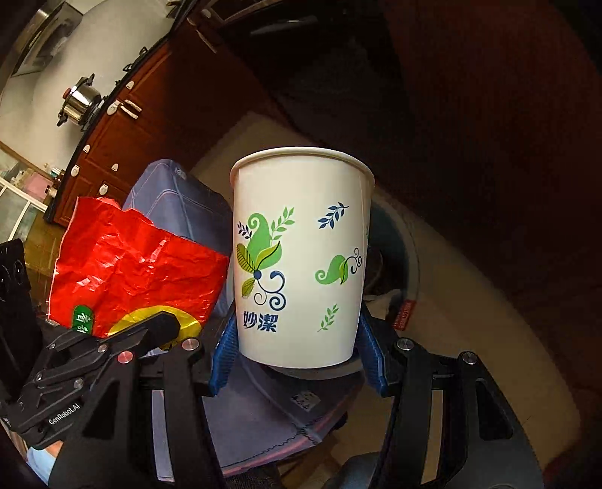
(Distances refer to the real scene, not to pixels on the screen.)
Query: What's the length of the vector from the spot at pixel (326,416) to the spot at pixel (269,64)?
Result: Just about 714 mm.
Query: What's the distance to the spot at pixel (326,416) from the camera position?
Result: 212 mm from the camera.
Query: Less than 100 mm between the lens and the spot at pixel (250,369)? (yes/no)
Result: no
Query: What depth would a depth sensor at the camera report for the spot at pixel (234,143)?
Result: It's about 1144 mm away.
